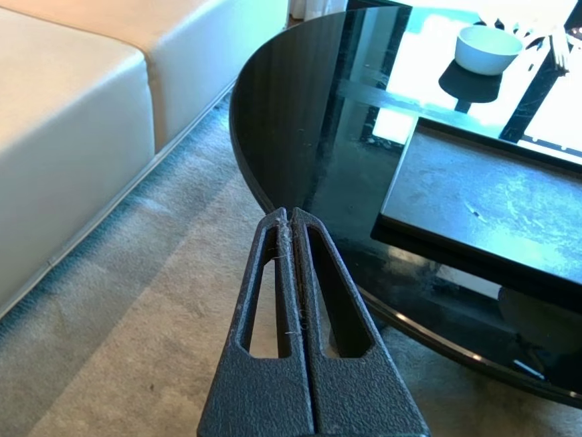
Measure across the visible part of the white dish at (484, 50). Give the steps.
Physical span ≈ 10.4 cm
Opposite edges: (456, 42), (513, 58)
Span in pixels = √((513 − 456)² + (58 − 42)²) = 59 px
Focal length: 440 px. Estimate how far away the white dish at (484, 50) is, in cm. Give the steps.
Distance = focal length × physical span ÷ span in pixels = 440 × 10.4 ÷ 59 = 77.6 cm
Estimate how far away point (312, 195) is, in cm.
55.4
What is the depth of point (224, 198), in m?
1.188
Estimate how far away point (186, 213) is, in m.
1.147
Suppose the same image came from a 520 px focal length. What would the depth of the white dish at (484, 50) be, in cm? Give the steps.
Distance = focal length × physical span ÷ span in pixels = 520 × 10.4 ÷ 59 = 91.7 cm
